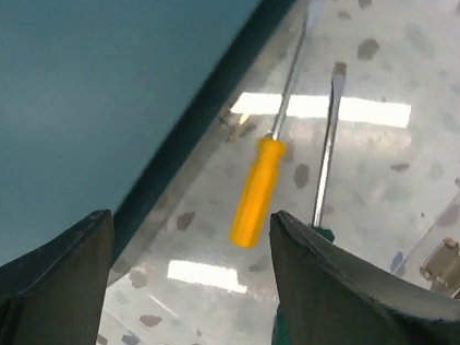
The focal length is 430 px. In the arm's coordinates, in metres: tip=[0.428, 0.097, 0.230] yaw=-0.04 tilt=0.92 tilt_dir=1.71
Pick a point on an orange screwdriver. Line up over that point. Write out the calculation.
Orange screwdriver: at (261, 183)
Spot straight below the gripper: (235, 200)
Gap right in the image ≈ 0.017 m
Gap up in the image ≈ 0.010 m
Image right, in the arm's axes = (cos(yaw), sin(yaw)) = (cos(-0.04), sin(-0.04)) = (0.999, -0.040)
Image up, in the arm's axes = (-sin(yaw), cos(yaw)) = (0.040, 0.999)
Move = gap right · image right + gap up · image up = 0.017 · (0.999, -0.040) + 0.010 · (0.040, 0.999) = (0.017, 0.009) m
Goal = tip + move = (0.428, 0.097) + (0.017, 0.009) = (0.445, 0.106) m
Distance to move = √(0.017² + 0.009²) = 0.019 m
Lined up already (within 0.02 m)? 0.019 < 0.02, so yes
